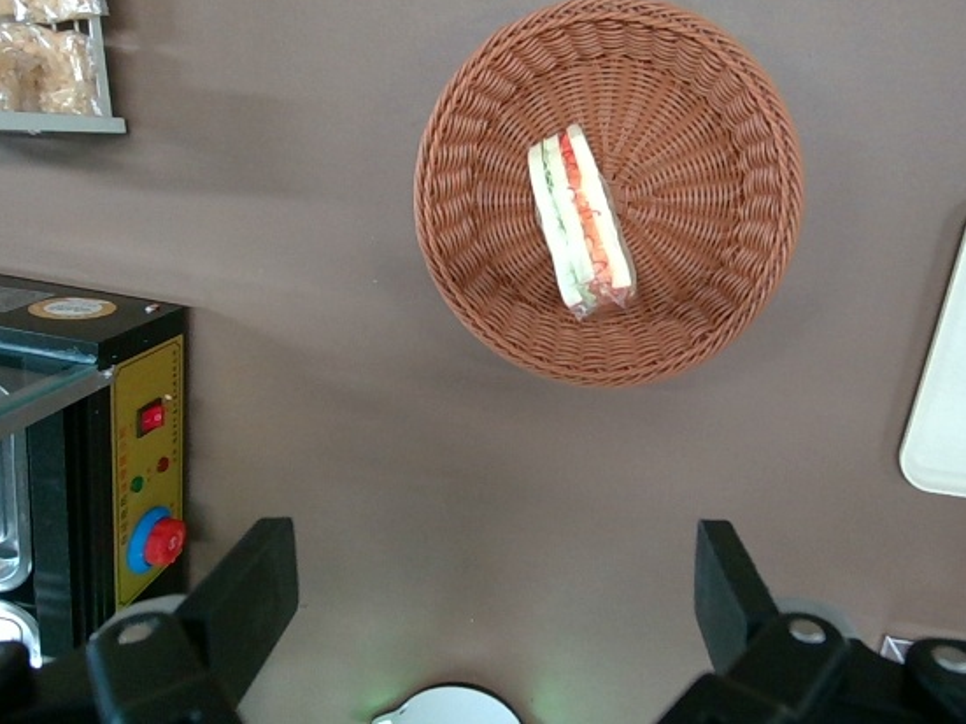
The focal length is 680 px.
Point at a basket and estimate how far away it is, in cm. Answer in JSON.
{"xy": [740, 128], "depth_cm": 52.3}
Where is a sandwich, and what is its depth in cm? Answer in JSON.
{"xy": [577, 223], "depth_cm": 47.8}
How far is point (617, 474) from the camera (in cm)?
63.0
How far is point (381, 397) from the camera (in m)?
0.629
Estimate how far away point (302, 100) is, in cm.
56.6
